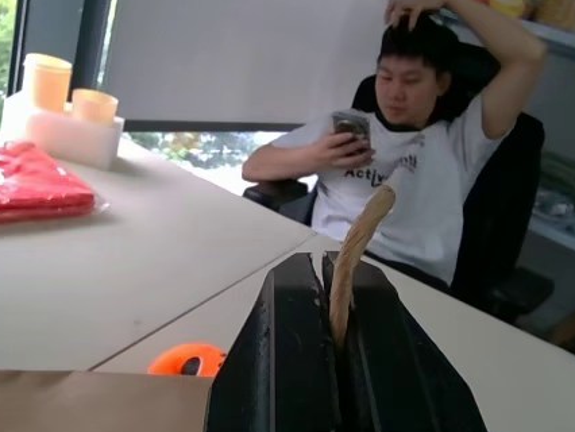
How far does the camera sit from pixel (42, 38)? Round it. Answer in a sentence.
Measured from the camera, pixel (42, 38) is 101 cm away.

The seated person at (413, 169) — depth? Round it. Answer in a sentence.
From the lens, the seated person at (413, 169) is about 119 cm away.

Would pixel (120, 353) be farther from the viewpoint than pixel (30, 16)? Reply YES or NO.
NO

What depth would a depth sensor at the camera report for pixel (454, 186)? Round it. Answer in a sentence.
The distance from the camera to pixel (454, 186) is 118 cm.

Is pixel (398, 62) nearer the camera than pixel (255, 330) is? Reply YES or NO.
NO

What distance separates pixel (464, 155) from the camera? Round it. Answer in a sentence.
As far as I can tell, pixel (464, 155) is 119 cm from the camera.

